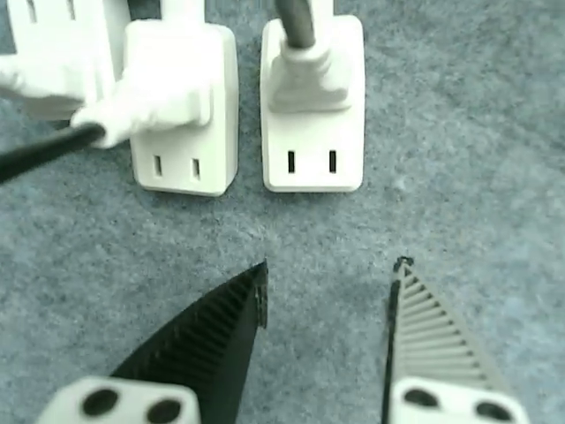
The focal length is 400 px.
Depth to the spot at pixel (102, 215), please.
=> 148 mm.
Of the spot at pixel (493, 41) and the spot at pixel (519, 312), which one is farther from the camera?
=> The spot at pixel (519, 312).
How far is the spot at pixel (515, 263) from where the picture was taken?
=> 135 mm.
